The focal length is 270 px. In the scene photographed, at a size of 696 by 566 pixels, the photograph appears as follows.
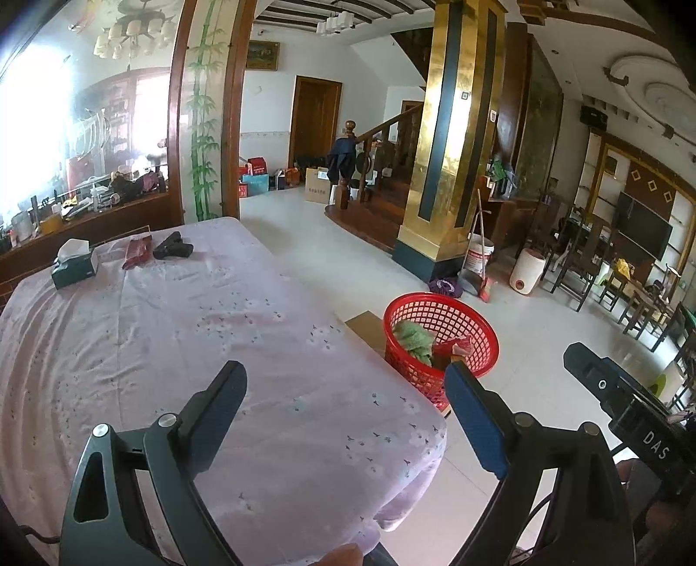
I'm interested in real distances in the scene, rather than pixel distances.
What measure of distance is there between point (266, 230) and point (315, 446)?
2.765 meters

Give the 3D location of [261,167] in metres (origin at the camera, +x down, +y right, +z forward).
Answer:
(-1.978, -1.383, 3.885)

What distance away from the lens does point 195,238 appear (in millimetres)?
685

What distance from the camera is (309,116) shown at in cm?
421.9

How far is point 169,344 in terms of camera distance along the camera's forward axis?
1.178ft

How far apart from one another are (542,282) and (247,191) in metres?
4.267

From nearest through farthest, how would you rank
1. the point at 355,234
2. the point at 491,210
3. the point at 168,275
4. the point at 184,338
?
1. the point at 184,338
2. the point at 168,275
3. the point at 491,210
4. the point at 355,234

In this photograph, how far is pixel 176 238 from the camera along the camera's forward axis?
64.7 cm

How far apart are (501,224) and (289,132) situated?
384.6 cm

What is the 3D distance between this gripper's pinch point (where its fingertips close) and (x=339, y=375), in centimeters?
23.2

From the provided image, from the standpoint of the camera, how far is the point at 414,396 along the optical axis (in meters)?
0.325

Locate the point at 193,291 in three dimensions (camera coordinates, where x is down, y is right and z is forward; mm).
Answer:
(5, -310, 479)

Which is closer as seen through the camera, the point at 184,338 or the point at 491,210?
the point at 184,338

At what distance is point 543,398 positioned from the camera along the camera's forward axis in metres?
1.204

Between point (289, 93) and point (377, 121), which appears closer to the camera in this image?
point (289, 93)

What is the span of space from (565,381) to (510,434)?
6.624 feet

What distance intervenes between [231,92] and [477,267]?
225.2cm

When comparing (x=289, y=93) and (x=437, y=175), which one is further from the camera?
(x=289, y=93)

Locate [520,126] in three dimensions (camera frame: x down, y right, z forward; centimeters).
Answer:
(-174.9, 186.2, 202.2)

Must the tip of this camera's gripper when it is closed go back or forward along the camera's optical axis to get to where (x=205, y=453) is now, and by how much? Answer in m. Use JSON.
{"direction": "back", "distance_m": 0.066}

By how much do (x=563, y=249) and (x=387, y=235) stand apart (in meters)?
2.448

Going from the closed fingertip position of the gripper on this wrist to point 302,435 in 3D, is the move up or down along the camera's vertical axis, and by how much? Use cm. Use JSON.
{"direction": "down", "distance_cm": 13.0}

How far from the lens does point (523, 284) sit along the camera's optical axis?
2.211m

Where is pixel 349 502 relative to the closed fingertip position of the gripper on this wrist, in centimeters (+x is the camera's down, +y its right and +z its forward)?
(17.8, 0.3, 7.5)

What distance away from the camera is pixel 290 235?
8.839 feet

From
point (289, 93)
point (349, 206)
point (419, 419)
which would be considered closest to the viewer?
point (419, 419)

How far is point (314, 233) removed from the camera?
280.7 cm
